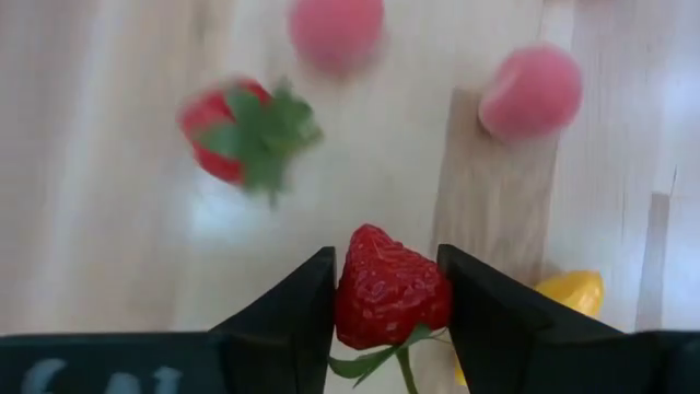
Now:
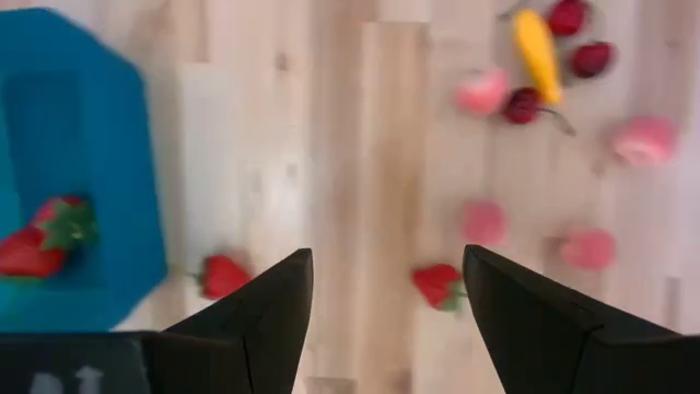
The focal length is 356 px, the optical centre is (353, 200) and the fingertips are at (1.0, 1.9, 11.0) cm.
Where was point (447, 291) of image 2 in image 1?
[235, 116]
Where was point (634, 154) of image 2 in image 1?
out of view
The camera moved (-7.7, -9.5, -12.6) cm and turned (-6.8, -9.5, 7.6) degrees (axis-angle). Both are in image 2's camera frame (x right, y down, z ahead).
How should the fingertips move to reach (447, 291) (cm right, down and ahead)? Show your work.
In image 1: (235, 116)
Lens distortion: small
Corrected for the turn = (235, 116) rotated by (6.8, 9.5, -7.6) degrees = (282, 87)
Shift in y = 87 - 291 = -204 px
Pixels from centre = 87 - 200 = -113 px
Depth = (focal length * move down - pixels from centre * move ahead) / shift = (356 * (-9.5) - (-113) * (-12.6)) / (-204) = (-3382 - 1423.8) / (-204) = -4805.8 / (-204) = 23.6 cm
Right of the camera = (x - centre x) * depth / focal length = (447 - 353) * 23.6 / 356 = 6.2 cm
Down from the camera = (y - centre y) * depth / focal length = (291 - 200) * 23.6 / 356 = 6.0 cm
From the fingertips = (right, down, depth) - fingertips = (6.2, 6.0, 23.6) - (1.0, 1.9, 11.0) = (5.2, 4.1, 12.6) cm
Between the fingers? no
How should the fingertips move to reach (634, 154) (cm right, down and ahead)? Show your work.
In image 1: out of view, so can't triangulate
Depth ~ 22.3 cm
Right of the camera ~ 17.9 cm
Down from the camera ~ -2.9 cm
From the fingertips = (right, down, depth) - fingertips = (17.9, -2.9, 22.3) - (1.0, 1.9, 11.0) = (16.9, -4.8, 11.3) cm
Between the fingers? no
